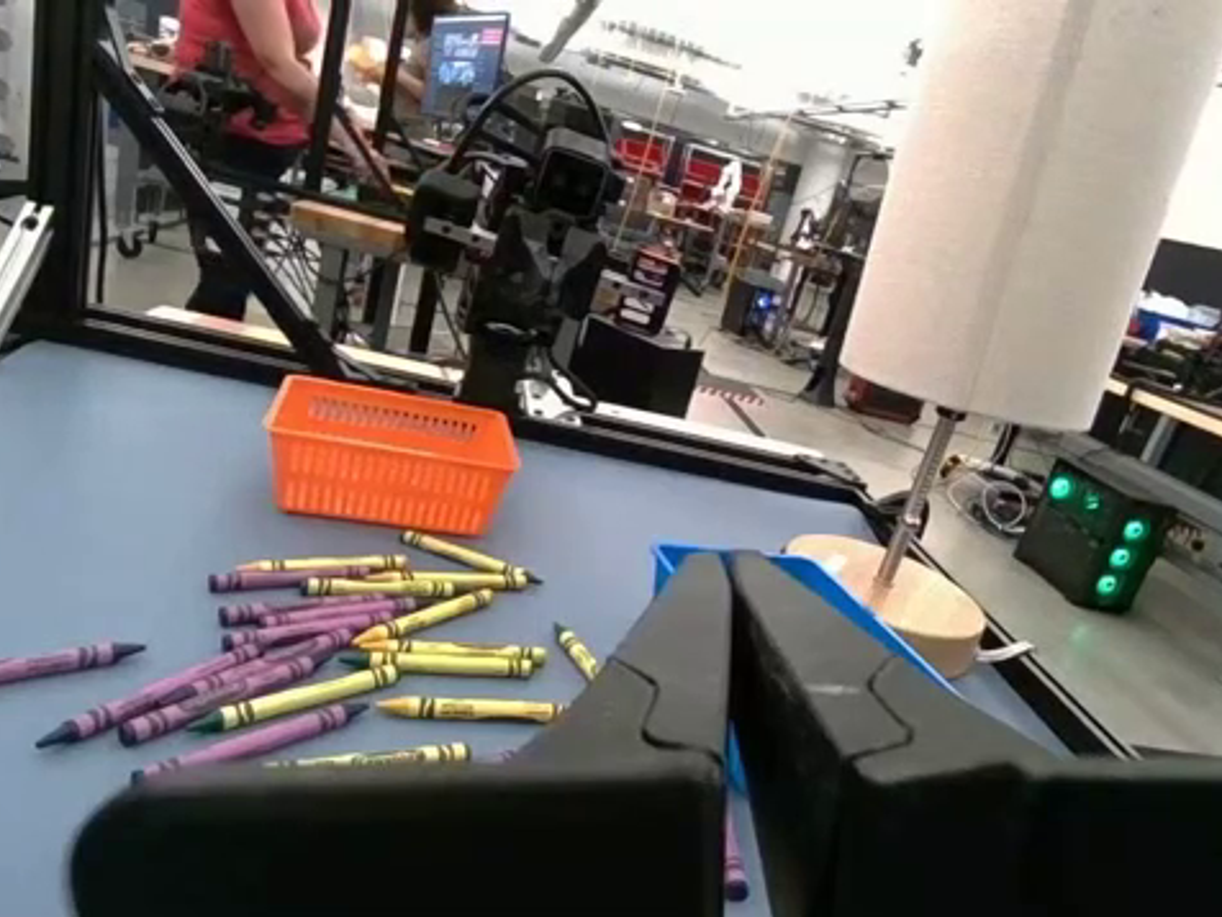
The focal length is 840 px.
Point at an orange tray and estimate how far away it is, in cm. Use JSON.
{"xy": [388, 458], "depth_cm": 52.2}
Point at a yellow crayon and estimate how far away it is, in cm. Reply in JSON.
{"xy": [417, 707], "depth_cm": 35.3}
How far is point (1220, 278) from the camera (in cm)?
348.2
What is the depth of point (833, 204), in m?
4.118
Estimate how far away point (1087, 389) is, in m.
0.474
